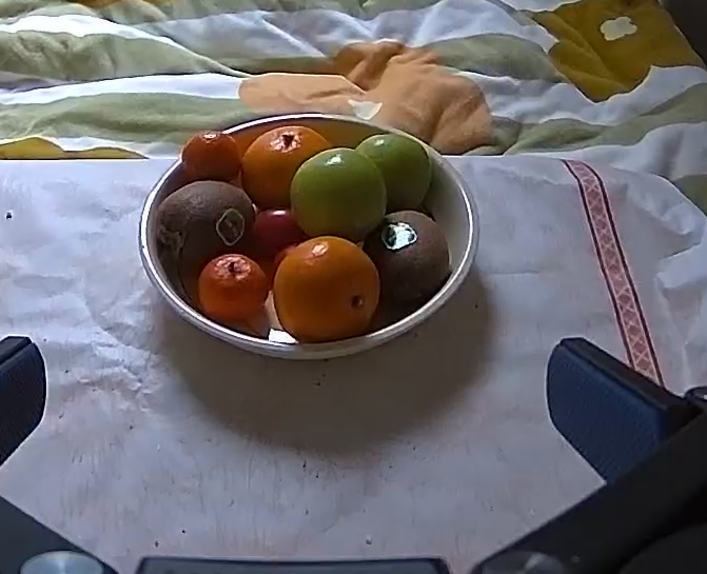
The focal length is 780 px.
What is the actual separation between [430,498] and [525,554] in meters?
0.331

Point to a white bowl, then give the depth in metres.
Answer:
(163, 285), 0.427 metres

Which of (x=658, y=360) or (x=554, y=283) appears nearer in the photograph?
(x=658, y=360)

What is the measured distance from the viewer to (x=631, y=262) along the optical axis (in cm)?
49.2

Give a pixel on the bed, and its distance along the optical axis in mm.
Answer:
[172, 17], 994 mm

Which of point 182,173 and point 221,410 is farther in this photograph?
point 182,173

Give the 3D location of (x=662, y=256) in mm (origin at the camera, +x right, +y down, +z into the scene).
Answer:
(202, -15, 488)

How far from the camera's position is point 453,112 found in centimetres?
87.1

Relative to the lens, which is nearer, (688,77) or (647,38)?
(688,77)

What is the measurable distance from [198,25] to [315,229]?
0.642m

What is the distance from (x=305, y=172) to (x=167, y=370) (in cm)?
13.8

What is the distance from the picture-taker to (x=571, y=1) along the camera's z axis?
1.055 metres

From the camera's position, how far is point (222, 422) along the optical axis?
41.4cm

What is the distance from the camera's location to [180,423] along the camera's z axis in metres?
0.411

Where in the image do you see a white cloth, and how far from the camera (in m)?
(66,249), 0.495 m

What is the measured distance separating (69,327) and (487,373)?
246 millimetres

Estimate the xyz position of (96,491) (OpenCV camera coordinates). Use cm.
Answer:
(-12.9, 10.9, 38.1)

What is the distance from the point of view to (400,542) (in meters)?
0.370

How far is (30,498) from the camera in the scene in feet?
1.227

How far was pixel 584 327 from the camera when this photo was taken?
46.0 cm
